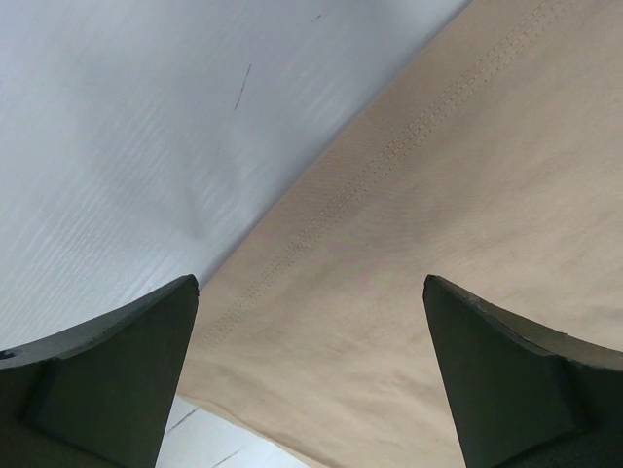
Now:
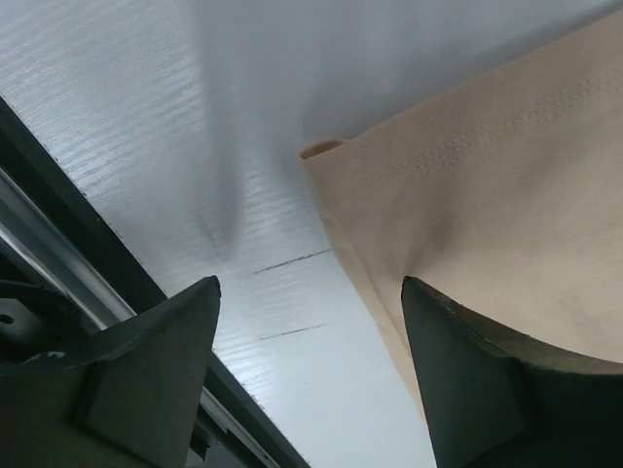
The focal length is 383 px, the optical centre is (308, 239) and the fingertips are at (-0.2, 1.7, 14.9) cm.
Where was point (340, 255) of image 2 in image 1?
[206, 408]
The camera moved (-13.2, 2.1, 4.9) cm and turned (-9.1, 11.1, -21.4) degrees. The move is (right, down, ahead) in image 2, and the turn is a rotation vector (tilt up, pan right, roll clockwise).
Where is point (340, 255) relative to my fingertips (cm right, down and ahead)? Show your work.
In image 1: (206, 408)
Lens distortion: small
With the camera's turn undone = (206, 408) rotated by (9.1, -11.1, 21.4) degrees = (83, 288)
Shift in x = 83 − 340 = -257 px
Pixels from centre = 83 − 308 = -225 px
Depth = (focal length × move right − pixels from centre × move ahead) ÷ shift = (383 × (-13.2) − (-225) × 4.9) ÷ (-257) = (-5055.6 − (-1102.5)) ÷ (-257) = -3953.1 ÷ (-257) = 15.4 cm
Right of the camera = (x − centre x) × depth ÷ focal length = (340 − 308) × 15.4 ÷ 383 = 1.3 cm
Down from the camera = (y − centre y) × depth ÷ focal length = (255 − 239) × 15.4 ÷ 383 = 0.6 cm
From the fingertips = (right, down, depth) − fingertips = (1.3, 0.6, 15.4) − (-0.2, 1.7, 14.9) = (1.5, -1.1, 0.5) cm
Between the fingers? maybe
